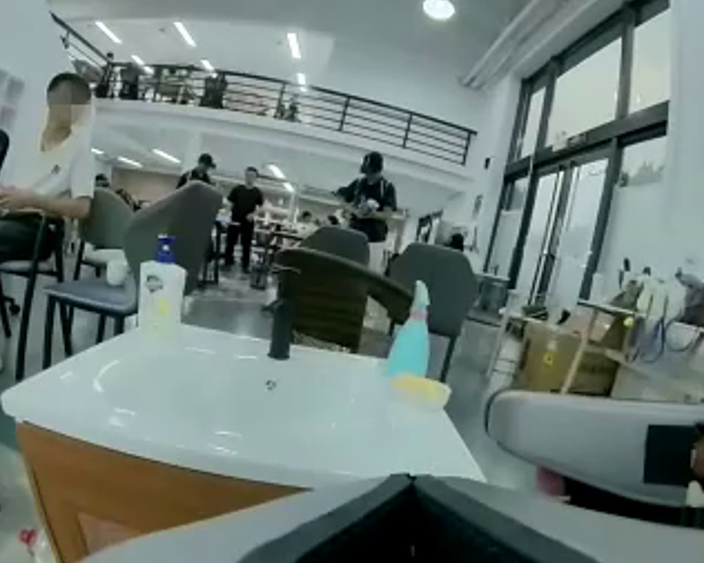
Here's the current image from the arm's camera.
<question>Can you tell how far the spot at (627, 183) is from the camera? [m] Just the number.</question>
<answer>2.65</answer>
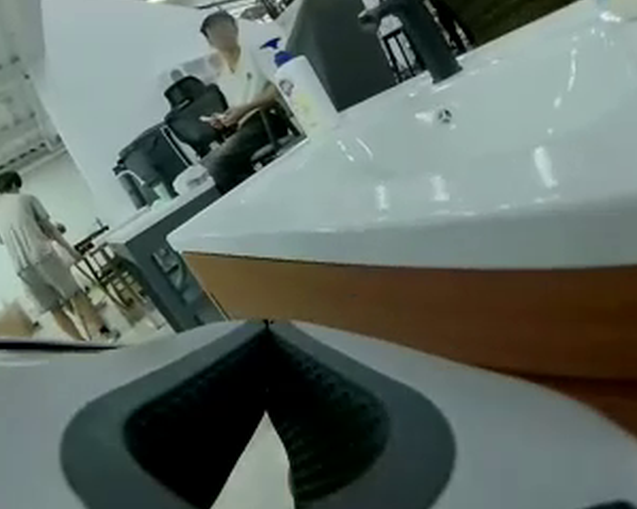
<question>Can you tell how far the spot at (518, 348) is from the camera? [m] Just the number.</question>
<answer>0.14</answer>
